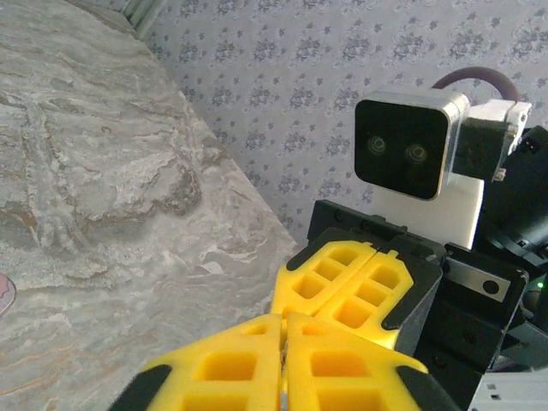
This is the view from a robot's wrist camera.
1. Camera distance of the point at (523, 384)?
1) 0.358 m
2) 2.753 m
3) 0.706 m
4) 1.394 m
1)
2. does the point at (377, 81) exceed 1 m in distance from the camera
1) No
2) Yes
1)
3. 0.26 m — is the point at (282, 16) closer than that to the camera?
1) No
2) Yes
1)
4. Any idea how far the point at (299, 224) is from the point at (282, 16)?
1) 1.511 m
2) 0.406 m
3) 0.783 m
2)
5. How far is the point at (198, 266) from where the picture was taken?
1) 0.435 m
2) 0.745 m
1)
6. Estimate the real-world distance between the point at (198, 266) and the point at (274, 227).
1) 0.145 m
2) 0.219 m
2)
7. What depth would a depth sensor at the camera report for the point at (274, 227)?
1) 0.628 m
2) 1.243 m
3) 0.318 m
1)
8. How long would a straight line from the point at (523, 384) to the point at (377, 81) be?
1) 0.103 m
2) 0.222 m
3) 0.481 m
3)
